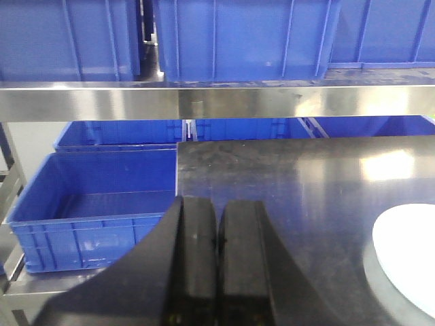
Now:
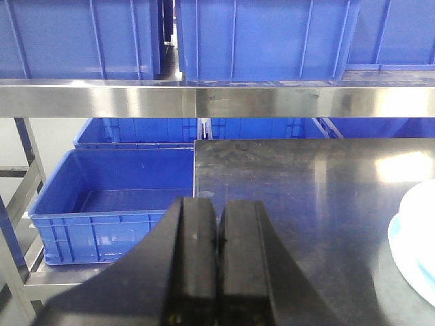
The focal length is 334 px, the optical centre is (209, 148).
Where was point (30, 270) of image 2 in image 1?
[10, 279]
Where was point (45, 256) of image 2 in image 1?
[26, 264]
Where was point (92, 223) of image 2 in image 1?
[74, 228]
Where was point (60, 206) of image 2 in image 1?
[41, 212]
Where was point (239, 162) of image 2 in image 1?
[223, 164]
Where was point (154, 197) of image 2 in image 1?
[139, 200]
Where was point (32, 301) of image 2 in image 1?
[14, 311]
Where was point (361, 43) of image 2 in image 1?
[343, 41]
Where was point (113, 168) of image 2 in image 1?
[96, 171]
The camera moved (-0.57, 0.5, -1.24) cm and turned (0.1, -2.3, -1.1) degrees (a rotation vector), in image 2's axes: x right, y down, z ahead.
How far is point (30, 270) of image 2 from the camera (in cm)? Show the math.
Match in image 1: (10, 279)
Lens distortion: small
Corrected for the turn = (10, 279) rotated by (-0.1, 2.3, 1.1) degrees = (25, 273)
Shift in x = 25 - 30 = -5 px, too small to triangulate
Depth ≈ 84.1 cm
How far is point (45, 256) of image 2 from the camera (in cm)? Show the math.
Match in image 1: (26, 264)
Lens distortion: small
Corrected for the turn = (26, 264) rotated by (-0.1, 2.3, 1.1) degrees = (41, 259)
Shift in x = 41 - 45 = -4 px, too small to triangulate
Depth ≈ 86.7 cm
